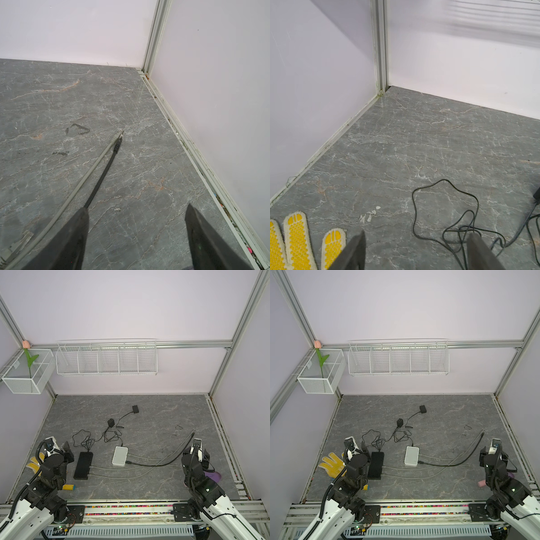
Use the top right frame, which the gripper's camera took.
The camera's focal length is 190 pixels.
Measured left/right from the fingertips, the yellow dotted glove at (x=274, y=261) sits 17.9 centimeters left.
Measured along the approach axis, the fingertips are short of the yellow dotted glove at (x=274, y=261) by 9.1 centimeters.
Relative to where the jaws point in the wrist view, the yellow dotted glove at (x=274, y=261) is 15.3 centimeters down.
